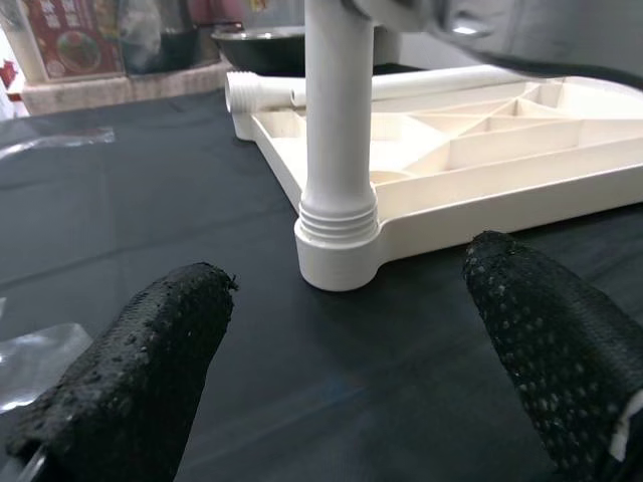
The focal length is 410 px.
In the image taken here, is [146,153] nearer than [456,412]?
No

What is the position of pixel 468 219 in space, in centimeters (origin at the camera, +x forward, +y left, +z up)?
(26.3, -9.4, 1.2)

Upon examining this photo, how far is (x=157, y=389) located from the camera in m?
0.064

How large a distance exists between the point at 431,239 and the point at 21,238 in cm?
32.9

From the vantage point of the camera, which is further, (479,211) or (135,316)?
(479,211)

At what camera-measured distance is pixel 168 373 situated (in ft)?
0.220

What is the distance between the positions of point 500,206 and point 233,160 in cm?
30.4

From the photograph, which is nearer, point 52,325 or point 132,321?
point 132,321

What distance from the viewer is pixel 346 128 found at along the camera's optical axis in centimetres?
20.6

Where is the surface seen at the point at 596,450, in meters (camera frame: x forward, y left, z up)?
(0.061, -0.041, -0.032)

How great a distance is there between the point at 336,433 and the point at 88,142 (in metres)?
0.530

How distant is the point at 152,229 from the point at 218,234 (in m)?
0.060

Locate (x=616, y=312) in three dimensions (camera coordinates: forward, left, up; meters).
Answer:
(0.065, -0.048, -0.012)

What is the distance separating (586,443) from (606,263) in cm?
25.3

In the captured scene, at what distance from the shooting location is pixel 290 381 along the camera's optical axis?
202 millimetres

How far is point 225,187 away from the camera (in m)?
0.401

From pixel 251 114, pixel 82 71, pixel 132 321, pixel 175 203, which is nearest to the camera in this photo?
pixel 132 321

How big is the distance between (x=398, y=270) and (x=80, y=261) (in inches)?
9.21

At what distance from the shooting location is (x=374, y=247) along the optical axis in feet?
0.807

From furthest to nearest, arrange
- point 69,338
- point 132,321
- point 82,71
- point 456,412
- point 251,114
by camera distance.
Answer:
point 82,71 > point 251,114 > point 69,338 > point 456,412 > point 132,321

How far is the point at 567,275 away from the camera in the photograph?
0.076 meters

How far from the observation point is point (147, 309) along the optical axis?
0.071m

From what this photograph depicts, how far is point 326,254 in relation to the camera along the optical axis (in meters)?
0.239
